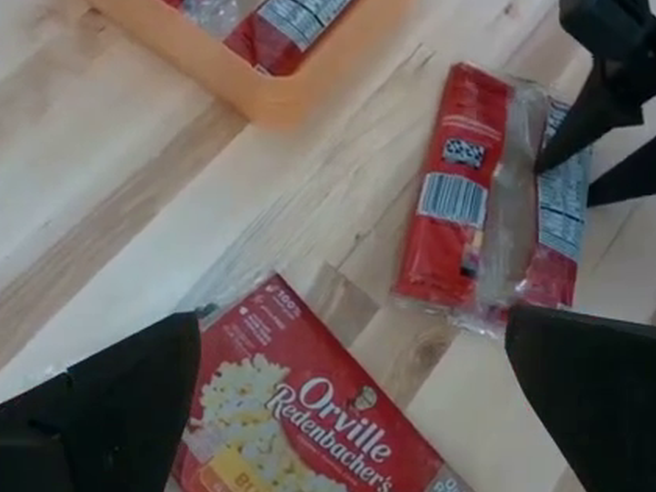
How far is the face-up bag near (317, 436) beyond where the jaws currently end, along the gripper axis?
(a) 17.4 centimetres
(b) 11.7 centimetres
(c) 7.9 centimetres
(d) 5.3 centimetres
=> b
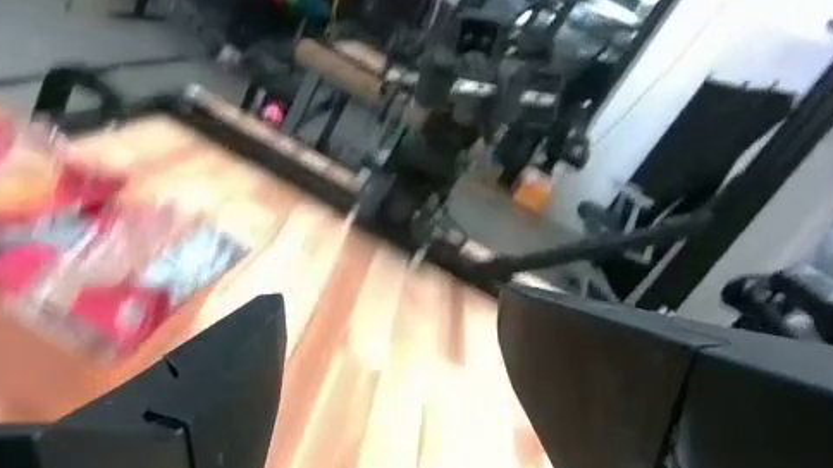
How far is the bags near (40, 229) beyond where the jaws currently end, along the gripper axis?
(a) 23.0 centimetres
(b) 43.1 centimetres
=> a
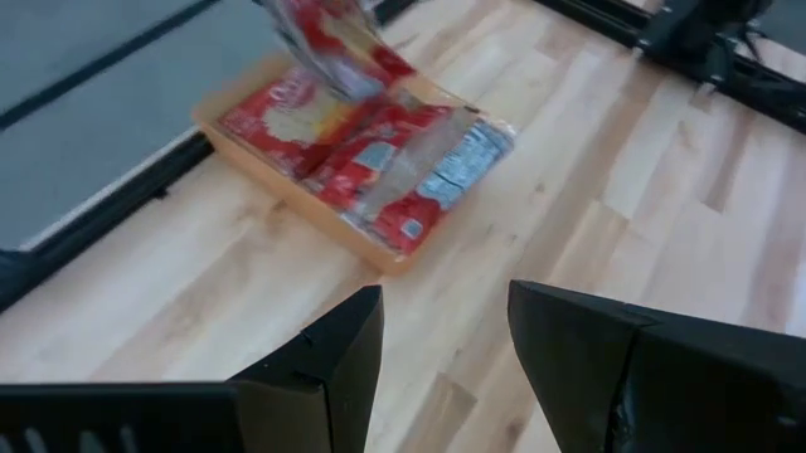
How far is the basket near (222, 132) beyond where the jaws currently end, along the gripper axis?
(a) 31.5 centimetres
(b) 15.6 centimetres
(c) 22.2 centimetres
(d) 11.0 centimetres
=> a
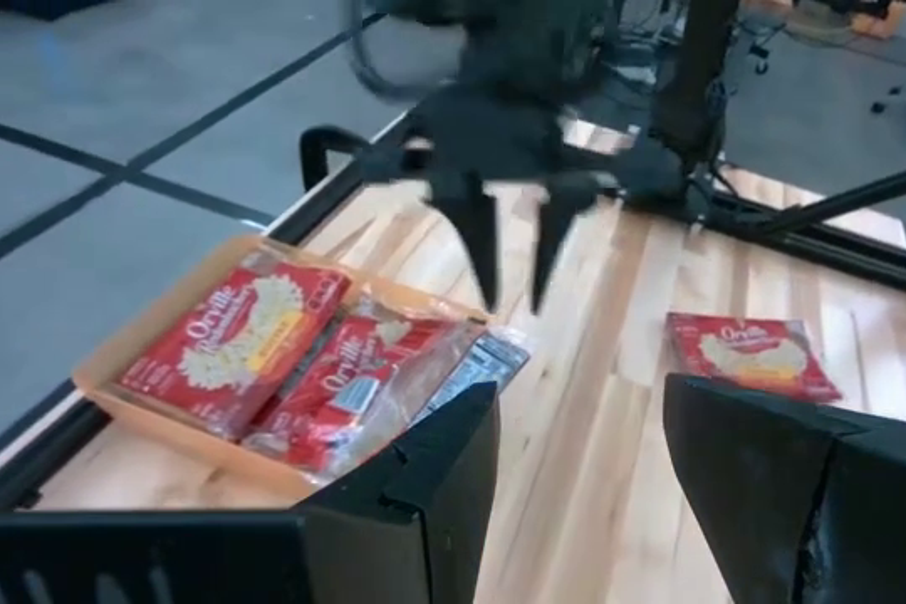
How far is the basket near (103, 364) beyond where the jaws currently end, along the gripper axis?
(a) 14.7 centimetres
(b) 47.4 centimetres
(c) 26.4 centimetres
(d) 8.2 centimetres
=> c
